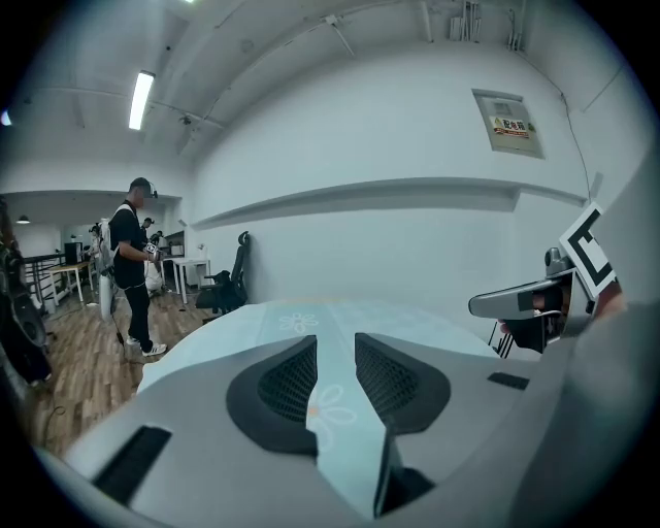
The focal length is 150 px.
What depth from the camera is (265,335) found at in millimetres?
458

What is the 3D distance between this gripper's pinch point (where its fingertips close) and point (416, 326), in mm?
553

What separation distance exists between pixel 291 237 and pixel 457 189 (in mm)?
1398

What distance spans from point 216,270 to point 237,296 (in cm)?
120.3

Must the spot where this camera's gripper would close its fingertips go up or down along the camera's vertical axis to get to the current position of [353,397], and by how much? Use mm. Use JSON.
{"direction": "down", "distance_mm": 218}

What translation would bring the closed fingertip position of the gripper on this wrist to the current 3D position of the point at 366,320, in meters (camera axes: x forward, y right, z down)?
(0.483, 0.130, 0.182)

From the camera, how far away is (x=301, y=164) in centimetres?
115.9

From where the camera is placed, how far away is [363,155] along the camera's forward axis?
0.93 metres

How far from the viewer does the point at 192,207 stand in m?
2.42

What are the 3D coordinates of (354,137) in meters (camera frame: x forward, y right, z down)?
(0.943, 0.159, -0.892)

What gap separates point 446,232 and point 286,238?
1.34 metres

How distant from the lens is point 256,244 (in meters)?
1.71

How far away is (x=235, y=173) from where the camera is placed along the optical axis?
63.46 inches

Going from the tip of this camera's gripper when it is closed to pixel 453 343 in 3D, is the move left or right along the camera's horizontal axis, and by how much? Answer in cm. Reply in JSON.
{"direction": "right", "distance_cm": 37.8}

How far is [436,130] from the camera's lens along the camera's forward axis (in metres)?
0.69

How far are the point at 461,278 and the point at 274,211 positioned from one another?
1724 mm

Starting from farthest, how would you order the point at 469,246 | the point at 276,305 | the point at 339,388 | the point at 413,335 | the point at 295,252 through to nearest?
the point at 295,252 > the point at 469,246 > the point at 276,305 > the point at 413,335 > the point at 339,388

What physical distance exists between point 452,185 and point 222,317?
1.44 metres

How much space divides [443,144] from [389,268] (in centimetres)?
89.6

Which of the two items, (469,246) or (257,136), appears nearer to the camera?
(469,246)

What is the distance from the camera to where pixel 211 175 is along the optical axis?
1.95 meters

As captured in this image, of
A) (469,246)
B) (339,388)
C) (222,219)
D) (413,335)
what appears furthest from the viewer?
(222,219)

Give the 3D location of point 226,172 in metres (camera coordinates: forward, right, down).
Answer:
(1.722, -1.442, -1.215)

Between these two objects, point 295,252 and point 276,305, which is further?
point 295,252

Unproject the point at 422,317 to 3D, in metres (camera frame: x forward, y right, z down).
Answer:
(0.596, 0.388, 0.240)

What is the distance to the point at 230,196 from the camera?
1680 mm

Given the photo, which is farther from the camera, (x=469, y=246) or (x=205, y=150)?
(x=205, y=150)
